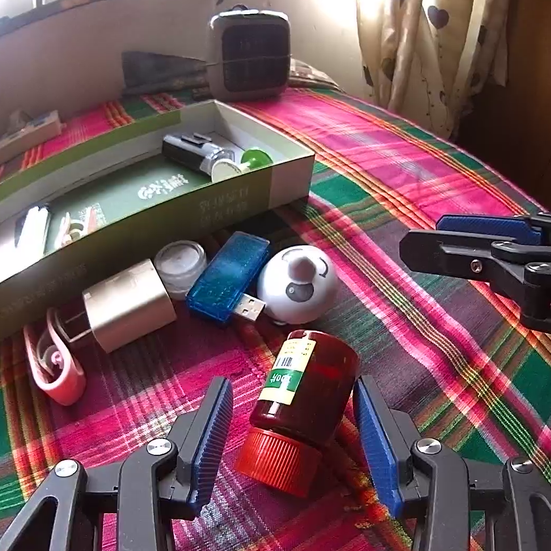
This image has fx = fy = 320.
If I tell someone to run a cable straight from the camera to one object, which needs more cable, the white round gadget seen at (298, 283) or the ribbed red cap seen at (281, 461)? Answer: the white round gadget
A laser rangefinder at the camera fires one pulse that strikes both the white round gadget and the ribbed red cap seen at (281, 461). Does the reflection off the white round gadget come back earlier? Answer: no
A tight bounding box around the pink clip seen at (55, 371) must grow to also include the white round gadget. Which side edge has to be pushed outward, the right or left one? Answer: right
To separate the pink clip from the white round gadget by inserting the gripper between them, on which side of the pink clip does it enter in the image, right or left? Answer: right
Sweeping upward from the bottom border of the picture, would the white round gadget be reached before the pink clip? Answer: no
